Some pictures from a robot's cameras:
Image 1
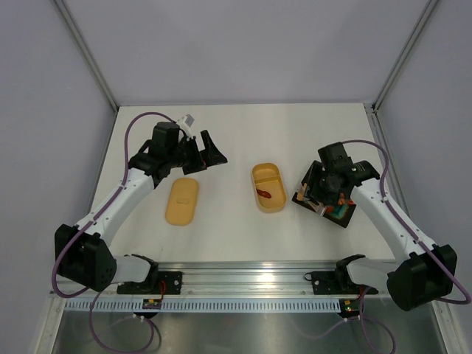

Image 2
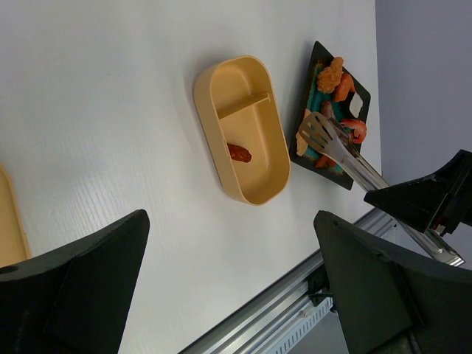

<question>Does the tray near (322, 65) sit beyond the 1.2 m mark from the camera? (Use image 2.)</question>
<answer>Nope</answer>
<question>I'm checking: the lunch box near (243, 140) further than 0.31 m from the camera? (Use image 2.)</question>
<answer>Yep</answer>
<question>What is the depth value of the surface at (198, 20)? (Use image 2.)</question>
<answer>0.346 m</answer>
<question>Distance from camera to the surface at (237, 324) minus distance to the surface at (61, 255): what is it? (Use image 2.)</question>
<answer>0.356 m</answer>
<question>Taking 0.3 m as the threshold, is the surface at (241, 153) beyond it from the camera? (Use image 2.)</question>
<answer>Yep</answer>
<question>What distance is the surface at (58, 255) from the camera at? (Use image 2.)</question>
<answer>0.086 m</answer>
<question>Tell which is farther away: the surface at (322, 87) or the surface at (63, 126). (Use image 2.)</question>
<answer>The surface at (322, 87)</answer>
